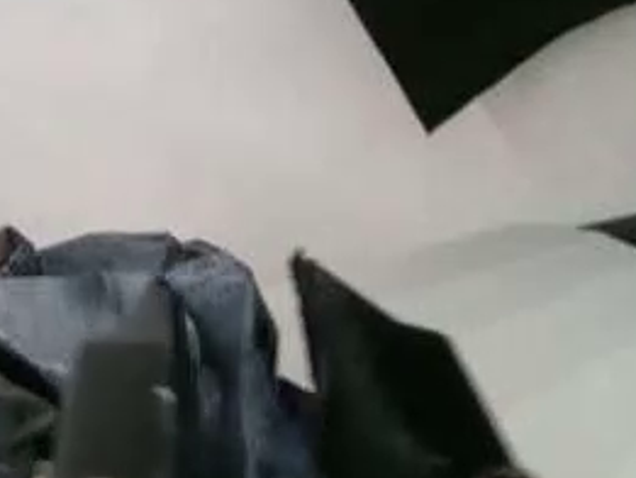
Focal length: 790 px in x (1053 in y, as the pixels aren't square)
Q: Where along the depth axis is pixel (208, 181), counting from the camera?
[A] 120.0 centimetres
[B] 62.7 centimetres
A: [B]
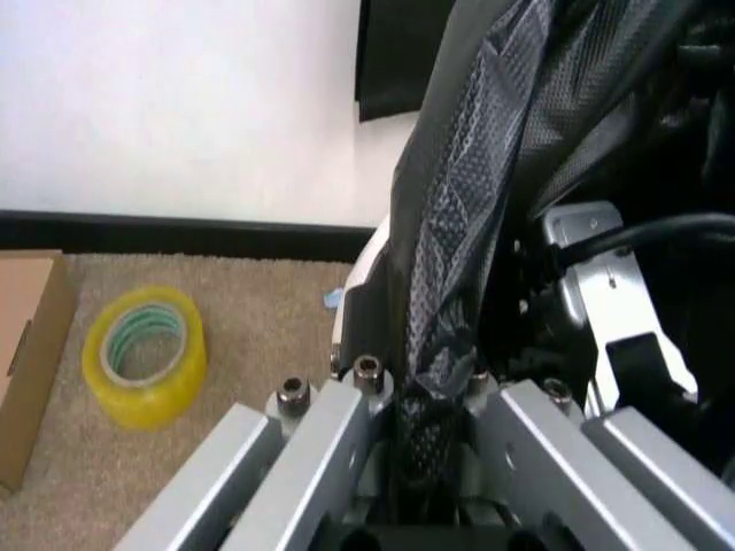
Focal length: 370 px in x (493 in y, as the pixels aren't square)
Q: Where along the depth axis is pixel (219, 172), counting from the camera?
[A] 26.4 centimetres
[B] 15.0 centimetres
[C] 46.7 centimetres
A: [C]
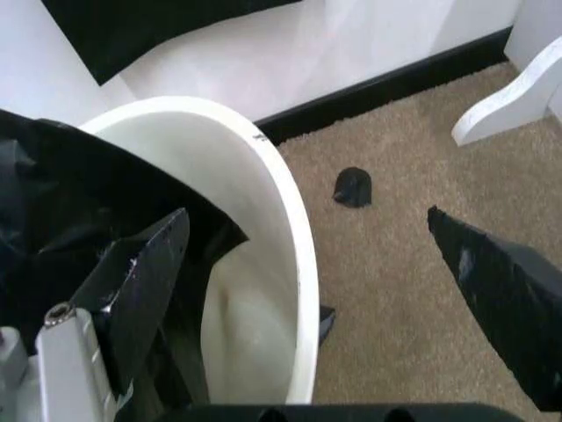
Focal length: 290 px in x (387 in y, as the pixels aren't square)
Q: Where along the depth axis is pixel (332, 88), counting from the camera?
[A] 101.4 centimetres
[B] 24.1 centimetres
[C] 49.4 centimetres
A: [C]
